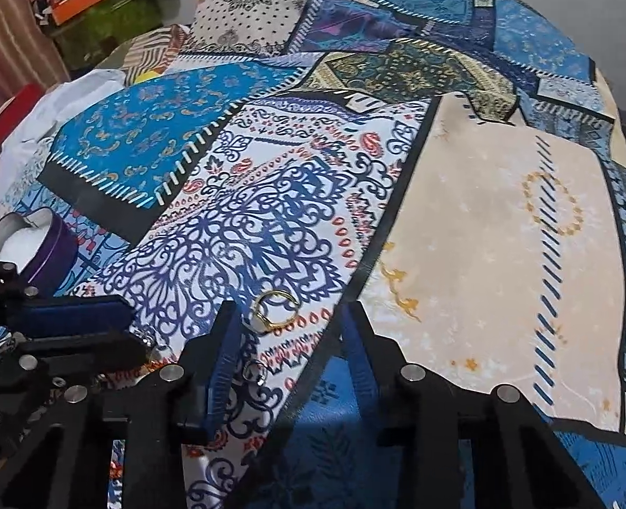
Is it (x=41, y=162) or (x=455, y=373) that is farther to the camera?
(x=41, y=162)

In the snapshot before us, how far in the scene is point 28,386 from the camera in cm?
6.9

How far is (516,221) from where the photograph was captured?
0.560 feet

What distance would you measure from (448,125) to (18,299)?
26.2 centimetres

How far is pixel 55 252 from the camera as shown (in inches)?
7.13

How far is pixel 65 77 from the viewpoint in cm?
120.1

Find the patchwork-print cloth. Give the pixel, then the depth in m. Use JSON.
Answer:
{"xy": [498, 220], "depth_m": 0.169}

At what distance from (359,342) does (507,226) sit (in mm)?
130

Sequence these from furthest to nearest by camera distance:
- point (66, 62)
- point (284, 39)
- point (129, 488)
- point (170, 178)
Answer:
1. point (66, 62)
2. point (284, 39)
3. point (170, 178)
4. point (129, 488)

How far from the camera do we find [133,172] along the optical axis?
0.797 feet

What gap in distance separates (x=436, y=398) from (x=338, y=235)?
0.095m

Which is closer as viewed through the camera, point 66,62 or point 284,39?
point 284,39

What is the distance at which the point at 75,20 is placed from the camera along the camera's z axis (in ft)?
2.913

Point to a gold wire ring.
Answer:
[271, 307]

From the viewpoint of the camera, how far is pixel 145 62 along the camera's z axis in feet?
2.569

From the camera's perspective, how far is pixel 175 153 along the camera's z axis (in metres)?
0.240

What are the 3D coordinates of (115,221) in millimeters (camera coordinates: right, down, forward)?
(-152, -24, 218)

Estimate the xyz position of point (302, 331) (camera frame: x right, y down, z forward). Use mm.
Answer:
(-4, 30, 127)

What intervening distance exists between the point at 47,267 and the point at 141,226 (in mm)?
81
